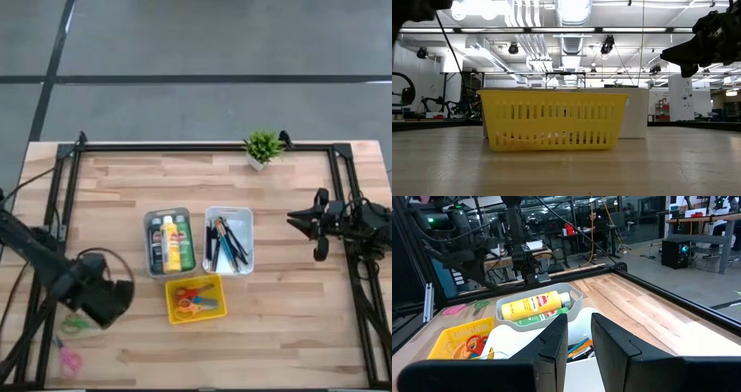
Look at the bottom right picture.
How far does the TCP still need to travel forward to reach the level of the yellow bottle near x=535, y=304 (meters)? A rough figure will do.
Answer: 0.28
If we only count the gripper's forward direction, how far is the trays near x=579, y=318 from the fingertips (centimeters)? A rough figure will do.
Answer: 21
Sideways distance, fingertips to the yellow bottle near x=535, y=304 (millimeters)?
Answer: 81 to the left
